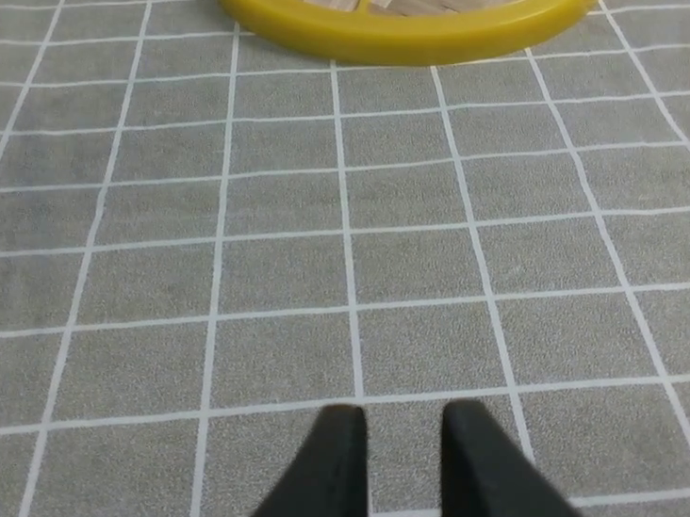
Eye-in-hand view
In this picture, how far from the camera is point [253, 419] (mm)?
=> 263mm
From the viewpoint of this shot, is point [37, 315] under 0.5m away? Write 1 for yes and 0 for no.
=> 1
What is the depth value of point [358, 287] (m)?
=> 0.301m
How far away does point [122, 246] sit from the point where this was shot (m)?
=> 0.323m
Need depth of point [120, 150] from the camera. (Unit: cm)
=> 36.8cm
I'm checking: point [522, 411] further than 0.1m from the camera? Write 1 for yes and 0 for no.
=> 1
